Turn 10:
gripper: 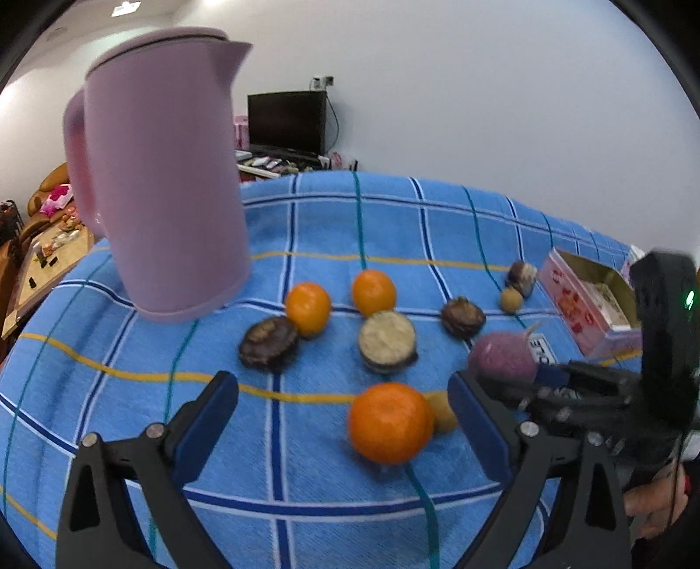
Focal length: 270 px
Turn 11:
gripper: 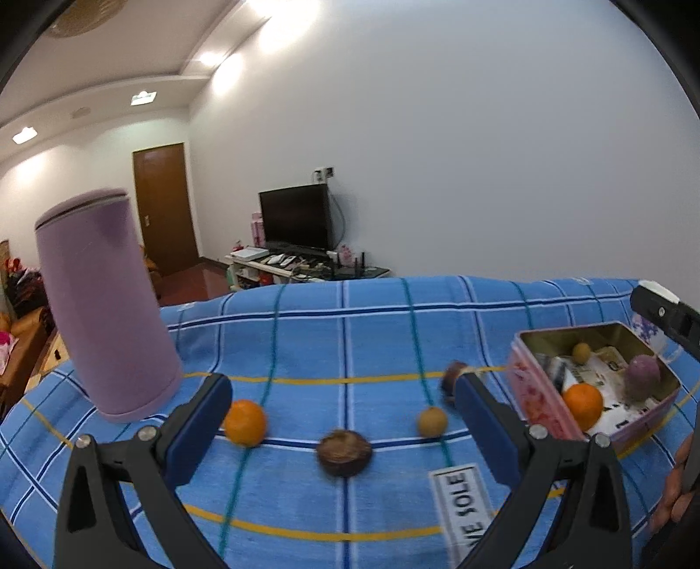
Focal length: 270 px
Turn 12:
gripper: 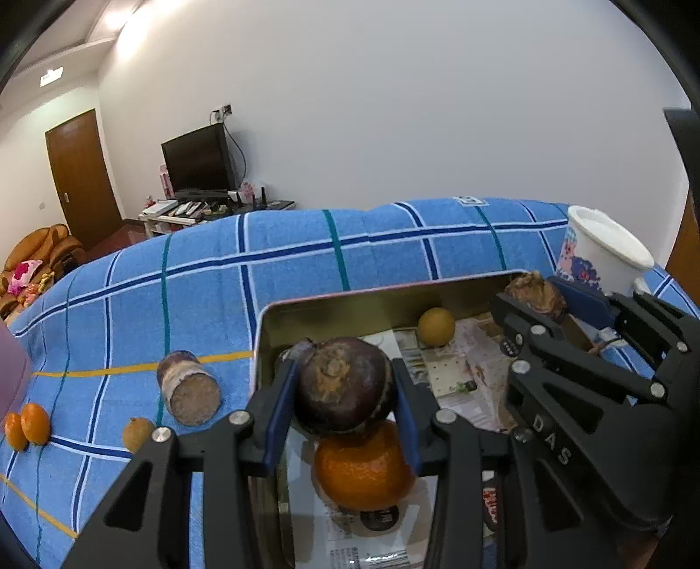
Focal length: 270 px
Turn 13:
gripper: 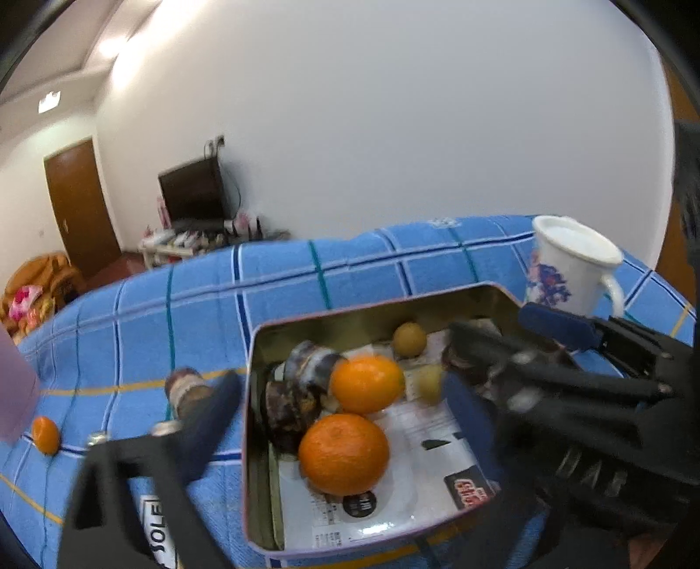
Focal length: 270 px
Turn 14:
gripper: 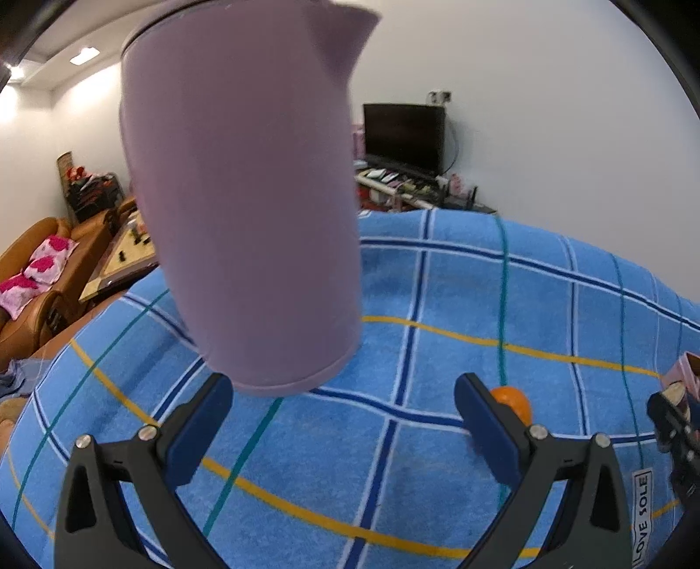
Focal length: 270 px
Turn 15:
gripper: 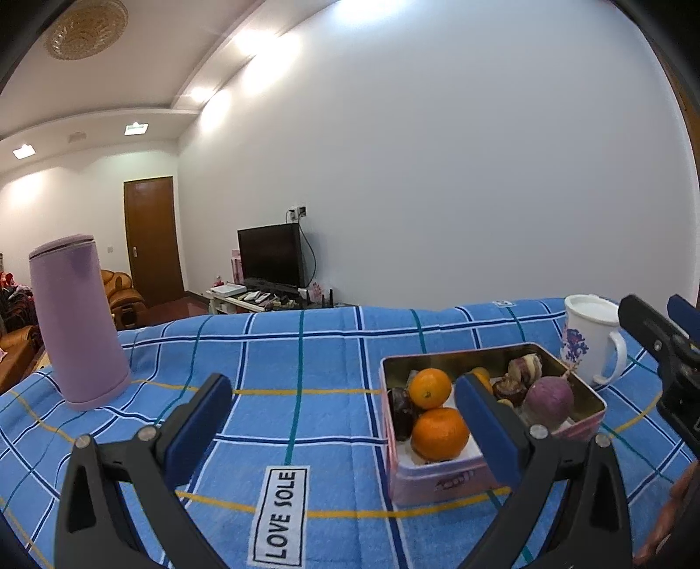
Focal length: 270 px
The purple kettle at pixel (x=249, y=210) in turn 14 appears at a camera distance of 10 centimeters.
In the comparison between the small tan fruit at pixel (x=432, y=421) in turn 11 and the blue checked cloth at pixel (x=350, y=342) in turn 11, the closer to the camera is the small tan fruit.
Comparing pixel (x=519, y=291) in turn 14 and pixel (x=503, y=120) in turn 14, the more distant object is pixel (x=503, y=120) in turn 14.
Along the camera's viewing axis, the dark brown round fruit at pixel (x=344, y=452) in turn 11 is 16 centimeters out.
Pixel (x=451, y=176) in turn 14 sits 138 centimeters from the camera.
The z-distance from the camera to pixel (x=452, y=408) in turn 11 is 21 centimeters.
